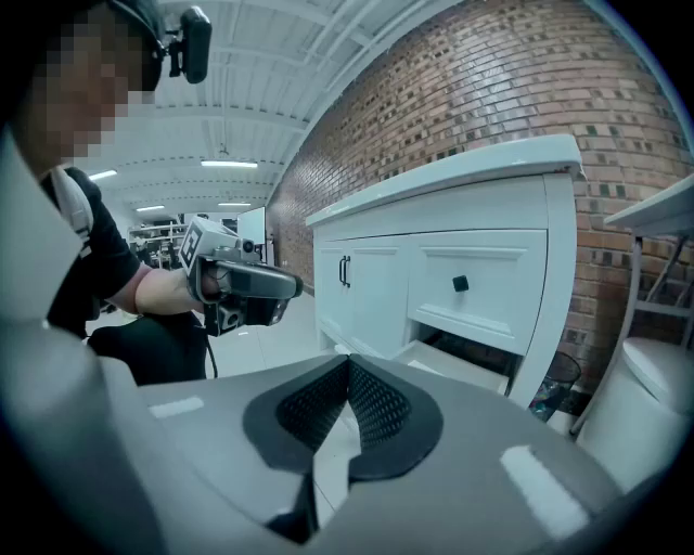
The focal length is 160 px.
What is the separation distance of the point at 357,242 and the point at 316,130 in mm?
2279

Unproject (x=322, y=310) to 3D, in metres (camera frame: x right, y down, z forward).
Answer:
(-0.152, 0.200, 0.910)

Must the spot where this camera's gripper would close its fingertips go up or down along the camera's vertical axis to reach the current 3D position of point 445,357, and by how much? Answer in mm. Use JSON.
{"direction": "down", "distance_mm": 154}

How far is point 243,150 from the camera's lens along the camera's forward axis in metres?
2.412

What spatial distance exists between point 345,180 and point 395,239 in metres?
1.220

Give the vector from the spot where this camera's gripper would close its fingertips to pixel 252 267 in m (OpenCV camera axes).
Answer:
(-0.102, -0.062, 0.062)

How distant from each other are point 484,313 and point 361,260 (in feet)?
1.315

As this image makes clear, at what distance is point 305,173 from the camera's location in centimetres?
218.3

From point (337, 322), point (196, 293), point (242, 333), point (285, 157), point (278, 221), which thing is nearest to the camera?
point (196, 293)

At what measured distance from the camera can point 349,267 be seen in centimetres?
63.8

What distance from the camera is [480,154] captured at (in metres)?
0.198

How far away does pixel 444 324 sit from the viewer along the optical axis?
13.23 inches

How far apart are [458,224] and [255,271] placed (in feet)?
1.182

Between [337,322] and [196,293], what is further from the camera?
[337,322]

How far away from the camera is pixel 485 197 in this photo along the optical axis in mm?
235

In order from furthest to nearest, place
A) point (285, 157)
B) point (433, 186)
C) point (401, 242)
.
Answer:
point (285, 157) → point (401, 242) → point (433, 186)

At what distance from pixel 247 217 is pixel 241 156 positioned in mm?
1388

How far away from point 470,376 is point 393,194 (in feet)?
1.589

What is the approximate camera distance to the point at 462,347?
26.09 inches

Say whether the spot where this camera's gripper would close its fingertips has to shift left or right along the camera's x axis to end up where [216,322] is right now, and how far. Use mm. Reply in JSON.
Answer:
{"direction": "left", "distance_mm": 172}

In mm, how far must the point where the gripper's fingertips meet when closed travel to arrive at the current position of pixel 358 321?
534

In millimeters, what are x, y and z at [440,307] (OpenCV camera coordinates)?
(210, 73, 344)

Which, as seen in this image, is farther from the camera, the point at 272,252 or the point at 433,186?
the point at 272,252

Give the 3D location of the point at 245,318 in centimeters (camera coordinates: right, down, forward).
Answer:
(-15.0, 6.2, 20.9)

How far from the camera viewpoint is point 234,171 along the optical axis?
3.023 meters

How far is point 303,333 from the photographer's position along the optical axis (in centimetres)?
115.7

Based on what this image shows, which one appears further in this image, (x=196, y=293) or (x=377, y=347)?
(x=377, y=347)
